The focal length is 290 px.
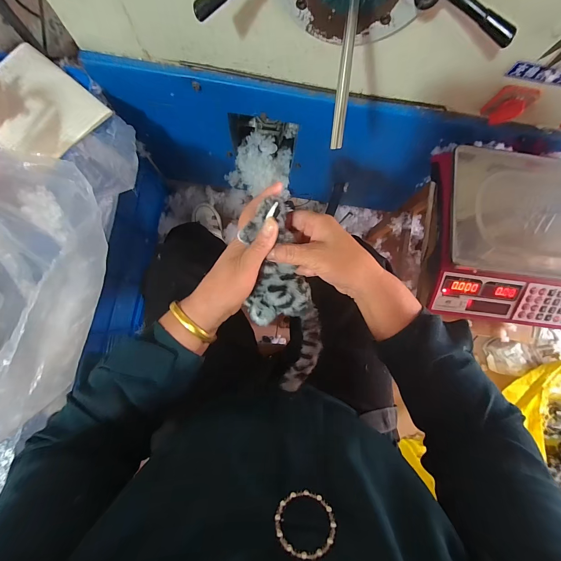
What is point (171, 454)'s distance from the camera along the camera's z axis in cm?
23.0

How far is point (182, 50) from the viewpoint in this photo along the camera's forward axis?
1.534ft

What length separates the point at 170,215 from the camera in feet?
3.15

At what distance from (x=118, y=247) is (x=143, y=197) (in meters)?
0.16

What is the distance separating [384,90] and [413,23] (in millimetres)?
108

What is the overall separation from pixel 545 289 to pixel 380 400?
1.280 feet

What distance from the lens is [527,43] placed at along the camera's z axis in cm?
38.9

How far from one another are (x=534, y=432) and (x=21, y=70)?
1396mm

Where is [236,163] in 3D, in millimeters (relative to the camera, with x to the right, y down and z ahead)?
(-117, -312, 768)

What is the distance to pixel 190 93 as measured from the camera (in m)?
0.53

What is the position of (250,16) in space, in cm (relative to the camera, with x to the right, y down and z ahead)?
(-4.2, -36.6, 39.8)

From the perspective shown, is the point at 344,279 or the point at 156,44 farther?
the point at 156,44

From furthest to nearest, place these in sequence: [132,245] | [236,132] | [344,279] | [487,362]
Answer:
[487,362], [132,245], [236,132], [344,279]

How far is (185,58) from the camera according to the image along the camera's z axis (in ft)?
1.57

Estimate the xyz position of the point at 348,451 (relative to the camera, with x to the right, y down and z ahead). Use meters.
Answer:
(0.053, 0.132, 0.223)

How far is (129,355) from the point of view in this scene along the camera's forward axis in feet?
0.94

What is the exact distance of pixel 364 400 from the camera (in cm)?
43.8

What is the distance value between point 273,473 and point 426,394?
20.2cm

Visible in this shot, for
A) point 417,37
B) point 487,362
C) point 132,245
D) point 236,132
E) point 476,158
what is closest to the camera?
point 417,37

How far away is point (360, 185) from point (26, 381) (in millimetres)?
887

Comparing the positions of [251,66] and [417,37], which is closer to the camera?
[417,37]

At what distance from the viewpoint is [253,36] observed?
1.390 ft
